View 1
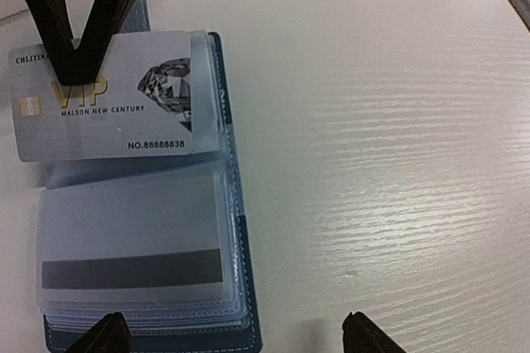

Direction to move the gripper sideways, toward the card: left.
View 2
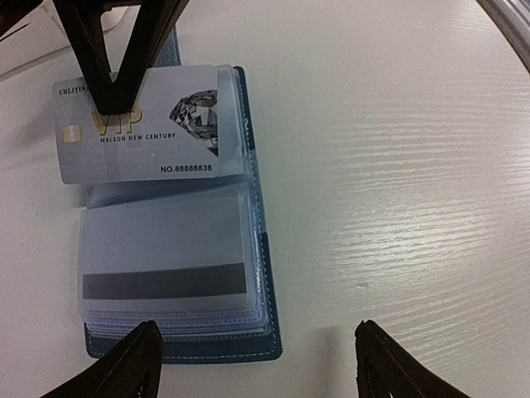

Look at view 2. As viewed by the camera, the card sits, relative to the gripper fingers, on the left.
